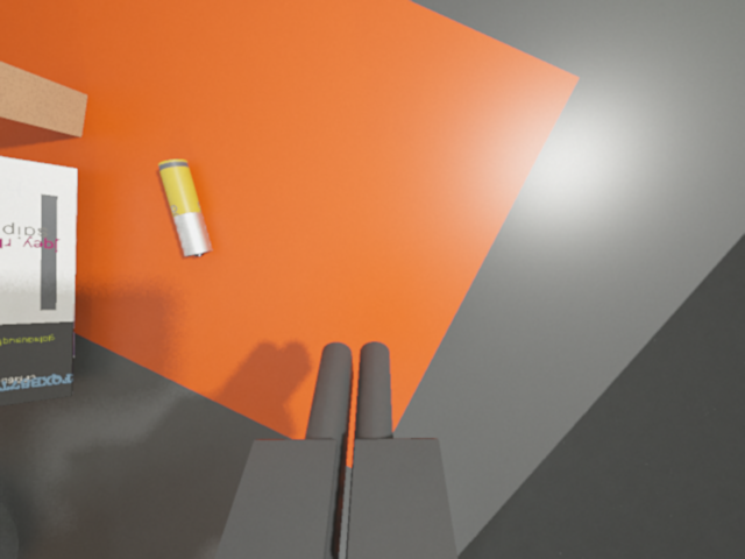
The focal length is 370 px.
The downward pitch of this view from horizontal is 79 deg.
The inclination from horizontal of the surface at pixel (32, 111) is 90 deg.
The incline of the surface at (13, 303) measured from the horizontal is 43 deg.
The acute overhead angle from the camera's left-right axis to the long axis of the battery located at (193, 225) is 77 deg.
